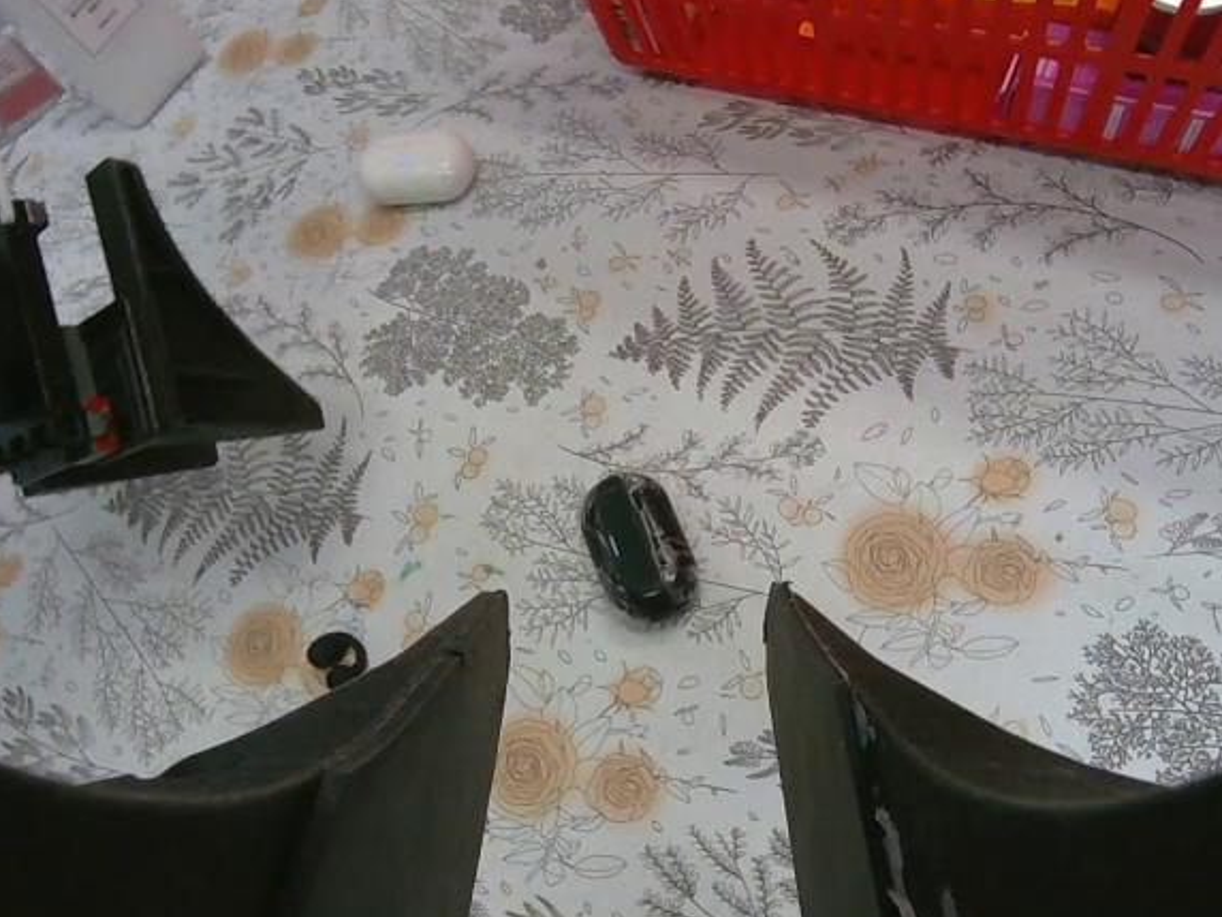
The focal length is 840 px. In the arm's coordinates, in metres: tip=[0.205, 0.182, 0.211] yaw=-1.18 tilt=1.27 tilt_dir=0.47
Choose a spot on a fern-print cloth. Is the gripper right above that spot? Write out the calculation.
Fern-print cloth: at (981, 394)
Spot straight below the gripper: (767, 741)
Offset right in the picture ≈ 0.098 m
Offset up in the picture ≈ 0.140 m
Picture right, in the arm's axes = (cos(yaw), sin(yaw)) = (cos(-1.18), sin(-1.18)) = (0.381, -0.925)
Picture up, in the arm's axes = (-sin(yaw), cos(yaw)) = (0.925, 0.381)
Move = offset right · picture right + offset up · picture up = 0.098 · (0.381, -0.925) + 0.140 · (0.925, 0.381) = (0.167, -0.037) m
New position = tip + move = (0.205, 0.182) + (0.167, -0.037) = (0.372, 0.145) m
Distance to move = √(0.167² + (-0.037)²) = 0.171 m
Lined up (within 0.02 m)? 0.171 ≥ 0.02, so no
